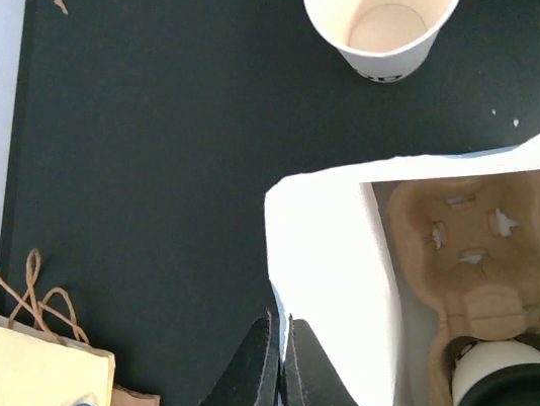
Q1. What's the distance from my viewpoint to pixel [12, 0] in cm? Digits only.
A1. 44

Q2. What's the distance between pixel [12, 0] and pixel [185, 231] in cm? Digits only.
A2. 33

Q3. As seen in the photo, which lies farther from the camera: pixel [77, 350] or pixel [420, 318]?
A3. pixel [77, 350]

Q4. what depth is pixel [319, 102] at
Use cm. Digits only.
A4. 34

